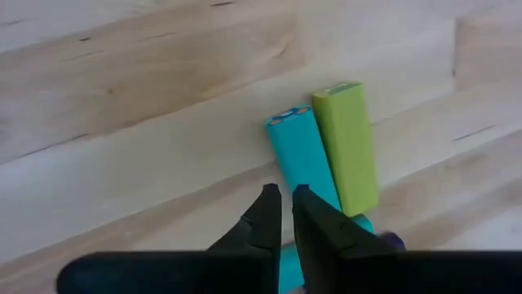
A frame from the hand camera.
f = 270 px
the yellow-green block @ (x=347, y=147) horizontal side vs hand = right
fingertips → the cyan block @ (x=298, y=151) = 3.3 cm
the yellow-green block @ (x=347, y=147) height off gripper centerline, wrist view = 0.7 cm up
